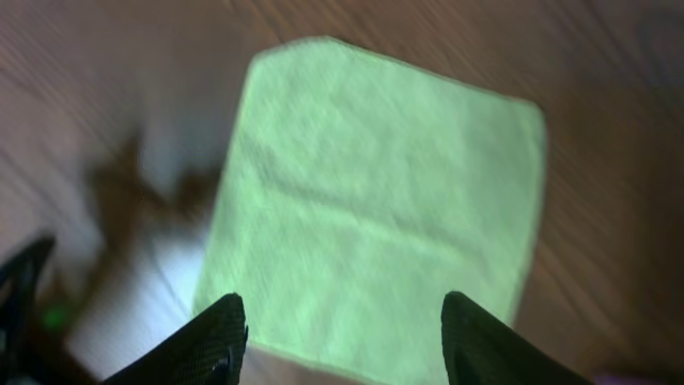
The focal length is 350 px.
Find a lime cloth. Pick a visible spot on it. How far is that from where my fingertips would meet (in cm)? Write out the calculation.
Where the fingertips would meet: at (338, 318), depth ≈ 9.5 cm
Lime cloth: at (376, 214), depth ≈ 33.6 cm
Ahead = object depth - fingertip depth = 33.6 - 9.5 = 24.1 cm
Right of the fingertips ≈ 3.7 cm
Down from the fingertips ≈ -1.2 cm
Distance = √(ahead² + right² + down²) = √(24.1² + 3.7² + (-1.2)²) = 24.4 cm
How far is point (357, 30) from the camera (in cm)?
32.1
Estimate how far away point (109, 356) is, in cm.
35.1
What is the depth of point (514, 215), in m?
0.34
